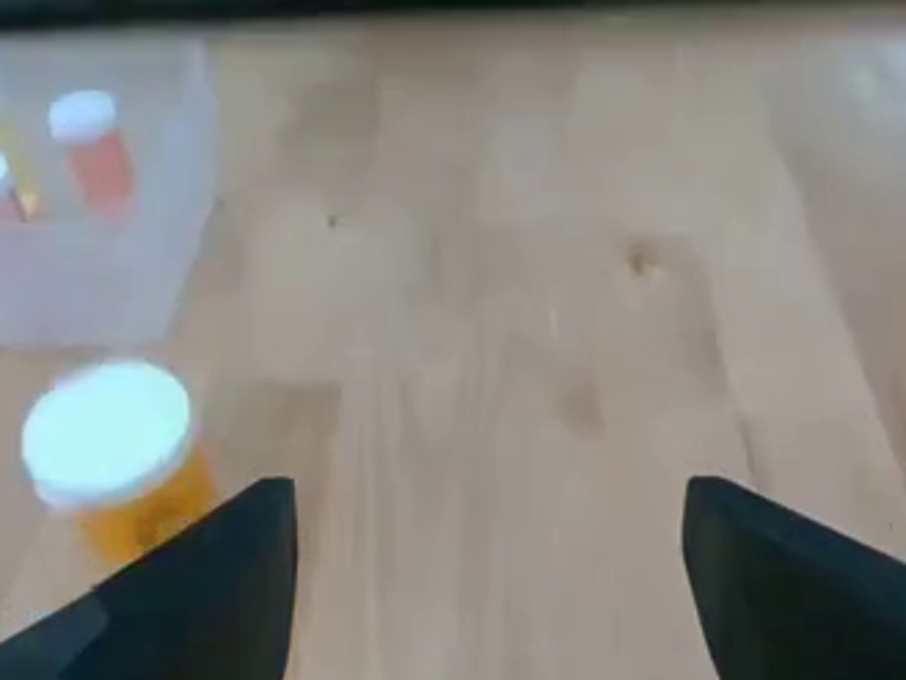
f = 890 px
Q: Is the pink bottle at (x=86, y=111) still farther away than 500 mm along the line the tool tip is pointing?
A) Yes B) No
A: B) No
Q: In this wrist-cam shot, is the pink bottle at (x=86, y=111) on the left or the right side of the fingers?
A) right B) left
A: B) left
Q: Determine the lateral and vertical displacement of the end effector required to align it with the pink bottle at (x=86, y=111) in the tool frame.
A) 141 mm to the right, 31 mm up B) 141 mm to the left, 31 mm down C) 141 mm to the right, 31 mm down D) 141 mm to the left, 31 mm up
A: D) 141 mm to the left, 31 mm up
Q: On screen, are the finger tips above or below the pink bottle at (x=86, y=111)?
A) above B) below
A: B) below
